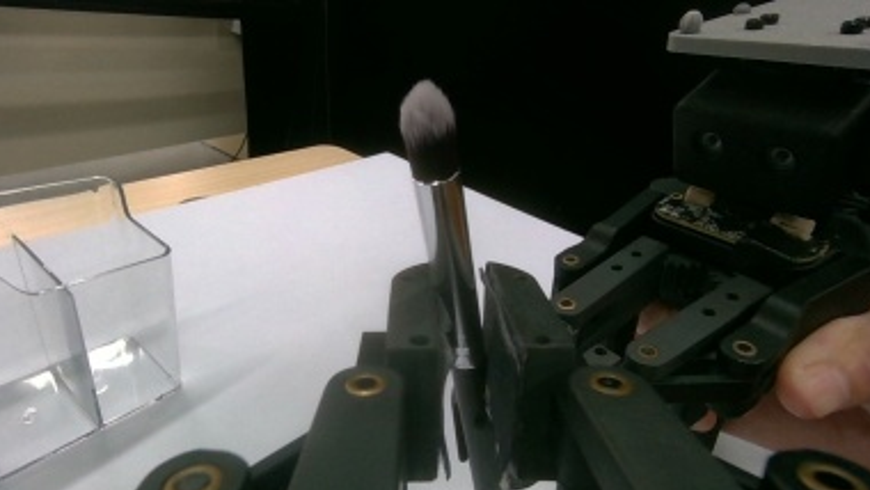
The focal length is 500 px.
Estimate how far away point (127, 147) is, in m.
1.491
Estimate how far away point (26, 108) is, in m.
1.239
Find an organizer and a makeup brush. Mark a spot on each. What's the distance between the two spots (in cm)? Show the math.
Organizer: pixel (53, 349), depth ≈ 19.7 cm
Makeup brush: pixel (426, 117), depth ≈ 6.9 cm
Difference in the image plane ≈ 15.5 cm
Depth difference = 19.7 - 6.9 = 12.8 cm
Straight-line distance = √(difference in the image plane² + depth difference²) = √(15.5² + 12.8²) = 20.1 cm
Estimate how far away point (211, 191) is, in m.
0.510
